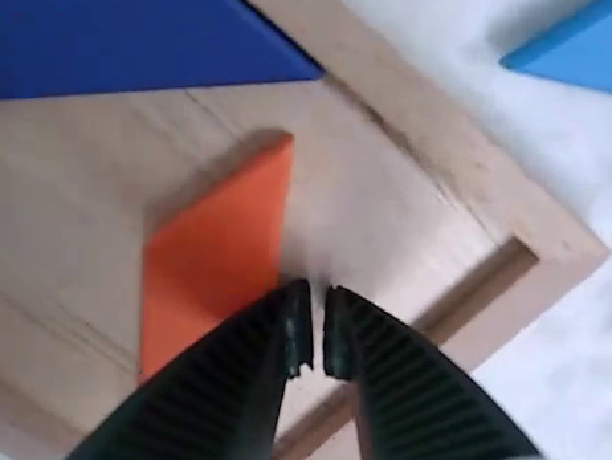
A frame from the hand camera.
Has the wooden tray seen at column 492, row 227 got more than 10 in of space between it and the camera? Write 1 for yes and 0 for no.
0

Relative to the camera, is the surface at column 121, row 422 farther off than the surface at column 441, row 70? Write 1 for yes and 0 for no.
0

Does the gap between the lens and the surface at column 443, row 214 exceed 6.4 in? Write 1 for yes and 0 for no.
0

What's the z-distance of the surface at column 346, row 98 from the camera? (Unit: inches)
4.7 in.

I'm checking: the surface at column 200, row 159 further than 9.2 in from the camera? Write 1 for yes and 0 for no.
0

